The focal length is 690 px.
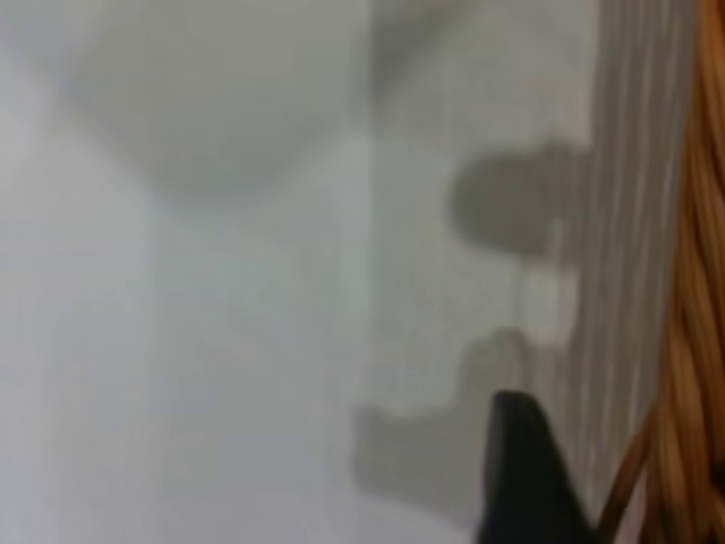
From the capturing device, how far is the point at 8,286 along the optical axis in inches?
9.34

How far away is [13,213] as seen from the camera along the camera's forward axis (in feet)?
0.767

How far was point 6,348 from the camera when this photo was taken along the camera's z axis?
0.787 feet

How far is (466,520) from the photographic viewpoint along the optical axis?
0.687 ft

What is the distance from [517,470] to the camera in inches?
3.92

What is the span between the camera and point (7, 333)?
0.239 m

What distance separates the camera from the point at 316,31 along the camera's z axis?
0.207 metres
